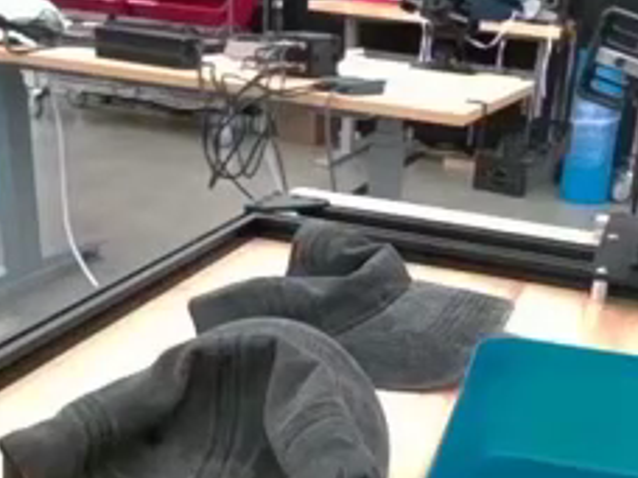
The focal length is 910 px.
From this vantage point, how far off is the spot at pixel (x=180, y=370)? (in m) Leave out the unit.
Answer: 0.442
From this vantage point, how far off is the spot at pixel (x=306, y=431)? (in m) Leave out the unit.
Answer: 0.392
From this vantage point, how far off is the spot at pixel (x=407, y=252)? (in m) Leave out the unit.
Answer: 0.822
From this vantage point, how far off is the spot at pixel (x=278, y=244)? (in m) Leave out the unit.
Answer: 0.838
From this vantage point, how far off is the spot at pixel (x=625, y=342)? (in m) Leave out the unit.
Answer: 0.650
